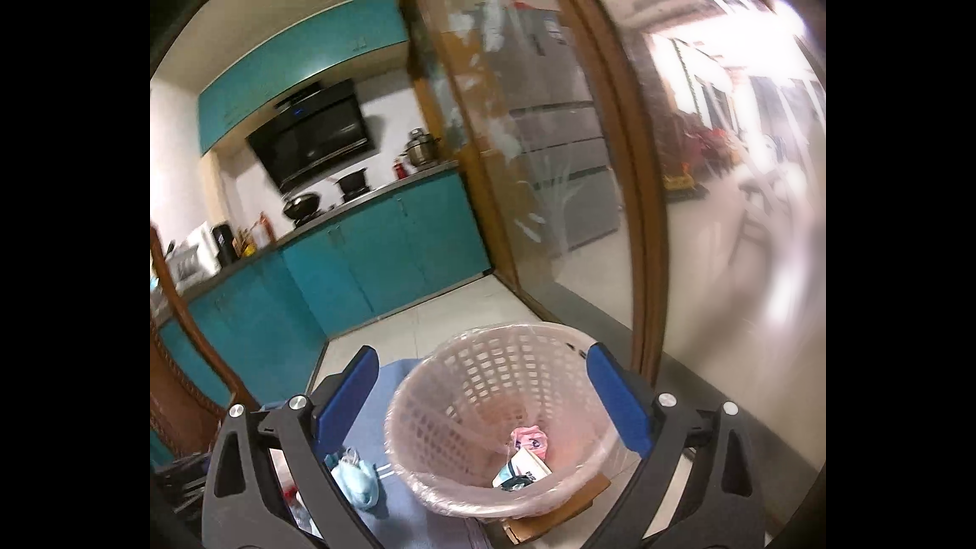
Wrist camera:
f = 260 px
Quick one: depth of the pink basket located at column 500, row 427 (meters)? 0.43 meters
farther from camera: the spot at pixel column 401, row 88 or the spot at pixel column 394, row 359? the spot at pixel column 401, row 88
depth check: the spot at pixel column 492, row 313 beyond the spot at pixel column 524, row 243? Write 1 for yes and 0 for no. 1
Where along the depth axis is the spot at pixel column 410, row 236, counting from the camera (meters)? 1.53 meters
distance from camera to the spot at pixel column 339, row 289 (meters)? 1.48 meters
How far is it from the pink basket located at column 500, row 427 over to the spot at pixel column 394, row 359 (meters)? 0.94 meters
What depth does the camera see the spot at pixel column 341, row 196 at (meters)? 1.63 meters
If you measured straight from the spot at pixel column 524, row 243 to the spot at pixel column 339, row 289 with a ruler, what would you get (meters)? 1.19 meters
